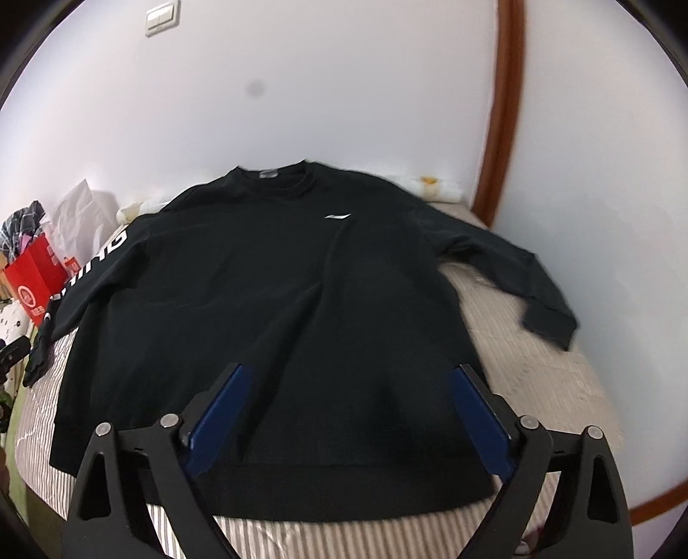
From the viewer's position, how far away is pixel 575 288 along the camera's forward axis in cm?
41.1

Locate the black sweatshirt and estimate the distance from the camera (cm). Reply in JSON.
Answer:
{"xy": [276, 302], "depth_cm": 32.6}

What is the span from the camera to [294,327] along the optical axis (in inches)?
11.44

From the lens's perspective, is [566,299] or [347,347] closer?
[347,347]

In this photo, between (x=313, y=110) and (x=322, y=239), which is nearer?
(x=322, y=239)

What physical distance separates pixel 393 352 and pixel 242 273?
23.9 cm

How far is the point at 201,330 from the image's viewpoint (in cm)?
29.5

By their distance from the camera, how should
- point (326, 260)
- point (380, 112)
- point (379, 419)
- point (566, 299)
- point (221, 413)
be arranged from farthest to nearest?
point (380, 112)
point (566, 299)
point (326, 260)
point (379, 419)
point (221, 413)

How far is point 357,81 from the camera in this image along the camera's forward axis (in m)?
0.460

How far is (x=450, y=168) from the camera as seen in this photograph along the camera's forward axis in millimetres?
625

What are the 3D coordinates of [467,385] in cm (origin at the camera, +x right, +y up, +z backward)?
(4.8, -3.8, -9.6)

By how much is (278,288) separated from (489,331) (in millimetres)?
284

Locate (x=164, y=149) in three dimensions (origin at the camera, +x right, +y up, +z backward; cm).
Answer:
(-45.9, 35.6, -47.4)

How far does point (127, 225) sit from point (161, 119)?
0.295m

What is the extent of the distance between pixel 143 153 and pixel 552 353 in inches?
36.94

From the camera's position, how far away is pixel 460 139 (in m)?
0.570

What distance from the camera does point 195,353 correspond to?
0.273m

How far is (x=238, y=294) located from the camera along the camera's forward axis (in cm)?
33.8
